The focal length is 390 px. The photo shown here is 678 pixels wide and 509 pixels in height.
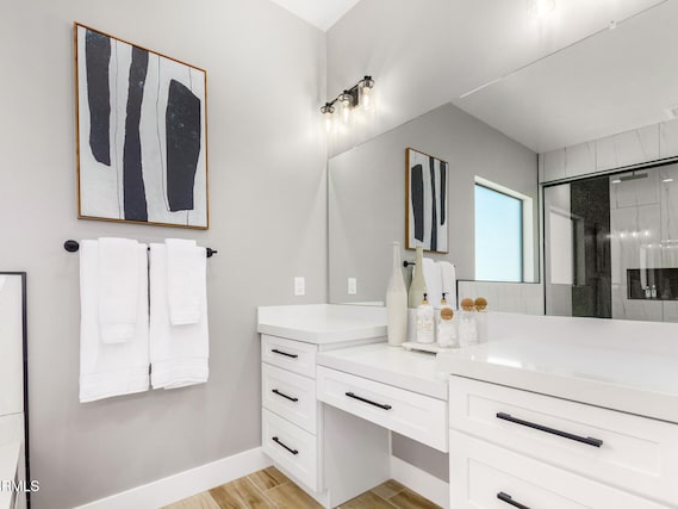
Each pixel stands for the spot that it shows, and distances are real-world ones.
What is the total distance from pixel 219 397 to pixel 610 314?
71.5 inches

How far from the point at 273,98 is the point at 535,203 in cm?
161

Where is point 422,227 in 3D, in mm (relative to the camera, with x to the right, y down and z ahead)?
(429, -141, 1983)

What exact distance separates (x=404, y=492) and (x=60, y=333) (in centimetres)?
178

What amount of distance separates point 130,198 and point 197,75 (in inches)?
29.5

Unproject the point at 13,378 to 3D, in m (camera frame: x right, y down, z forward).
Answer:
(-1.26, 0.48, 1.49)

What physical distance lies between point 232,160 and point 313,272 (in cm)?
84

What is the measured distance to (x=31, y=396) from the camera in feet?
5.04

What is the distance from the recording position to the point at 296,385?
190 cm

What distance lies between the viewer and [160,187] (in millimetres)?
1852

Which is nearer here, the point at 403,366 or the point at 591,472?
the point at 591,472

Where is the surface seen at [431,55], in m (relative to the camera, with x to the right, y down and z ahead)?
(0.47, -1.02, 1.97)

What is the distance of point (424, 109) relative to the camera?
2.00 m

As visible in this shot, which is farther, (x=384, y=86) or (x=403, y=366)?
(x=384, y=86)

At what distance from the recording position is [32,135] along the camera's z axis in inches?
62.0

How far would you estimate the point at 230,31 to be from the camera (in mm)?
2171

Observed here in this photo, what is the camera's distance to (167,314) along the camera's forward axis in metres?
1.79

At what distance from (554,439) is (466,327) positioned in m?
0.66

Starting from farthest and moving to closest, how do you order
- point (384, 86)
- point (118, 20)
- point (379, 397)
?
point (384, 86)
point (118, 20)
point (379, 397)

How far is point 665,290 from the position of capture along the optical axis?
4.02ft

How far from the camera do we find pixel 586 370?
1.03 metres

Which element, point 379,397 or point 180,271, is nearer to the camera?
point 379,397

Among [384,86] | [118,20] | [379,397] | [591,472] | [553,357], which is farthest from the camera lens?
[384,86]
